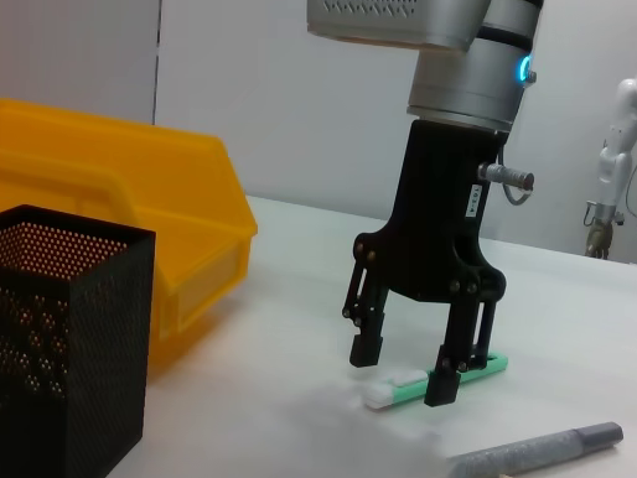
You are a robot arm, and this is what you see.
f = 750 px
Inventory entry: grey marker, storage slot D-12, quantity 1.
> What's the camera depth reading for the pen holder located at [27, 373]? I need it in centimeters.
30.1 cm
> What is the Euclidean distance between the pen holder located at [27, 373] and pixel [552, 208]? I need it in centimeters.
239.3 cm
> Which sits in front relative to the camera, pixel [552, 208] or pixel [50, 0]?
pixel [50, 0]
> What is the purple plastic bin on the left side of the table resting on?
The plastic bin on the left is yellow, not purple, and it rests on a white table.
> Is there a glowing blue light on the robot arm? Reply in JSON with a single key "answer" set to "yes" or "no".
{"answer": "yes"}
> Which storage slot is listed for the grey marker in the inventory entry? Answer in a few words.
Slot D-12
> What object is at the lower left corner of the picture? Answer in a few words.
A black mesh container
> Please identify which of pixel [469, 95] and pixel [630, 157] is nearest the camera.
pixel [469, 95]
